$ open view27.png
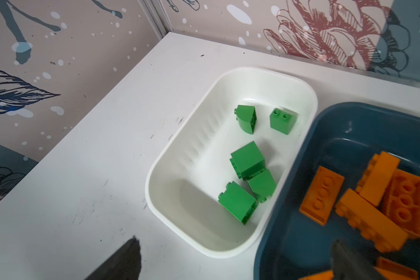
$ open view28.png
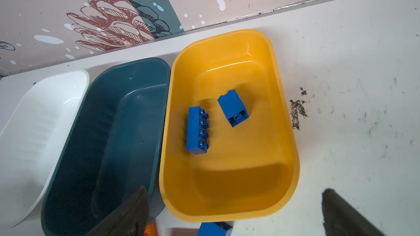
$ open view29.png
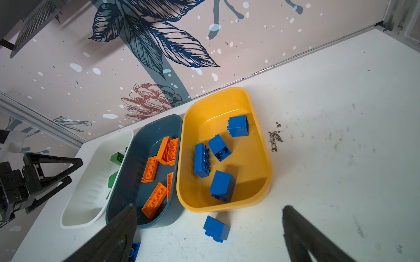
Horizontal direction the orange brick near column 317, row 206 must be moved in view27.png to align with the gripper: left.
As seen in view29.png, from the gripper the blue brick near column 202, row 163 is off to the left.
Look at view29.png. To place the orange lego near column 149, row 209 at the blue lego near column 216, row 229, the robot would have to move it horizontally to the right in the image.
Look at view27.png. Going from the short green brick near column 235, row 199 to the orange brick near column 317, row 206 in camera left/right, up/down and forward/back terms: 0.101 metres right, 0.007 metres down and 0.006 metres back.
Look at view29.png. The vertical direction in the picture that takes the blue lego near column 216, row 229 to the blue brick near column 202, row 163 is up.
